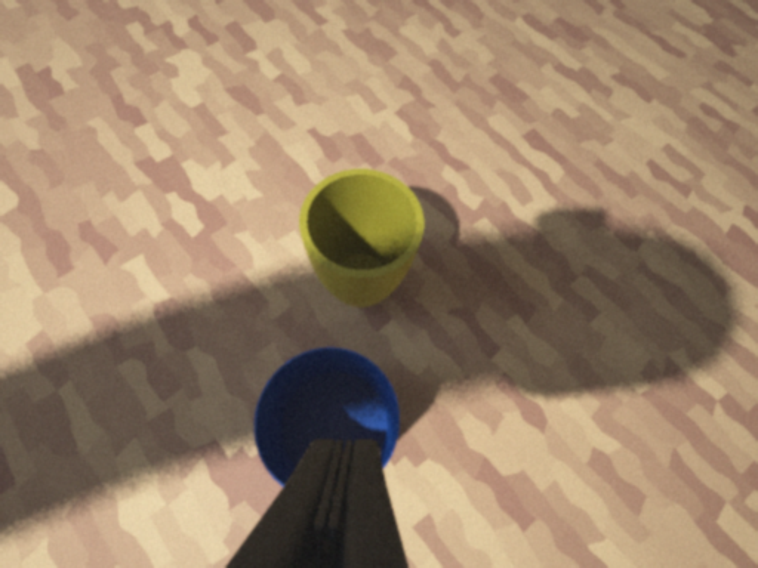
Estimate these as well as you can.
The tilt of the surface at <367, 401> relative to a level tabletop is 0°.
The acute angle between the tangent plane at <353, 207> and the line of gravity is 5°.
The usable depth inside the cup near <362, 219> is 3 inches.
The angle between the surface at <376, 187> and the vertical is 1°.
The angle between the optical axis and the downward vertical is 22°.
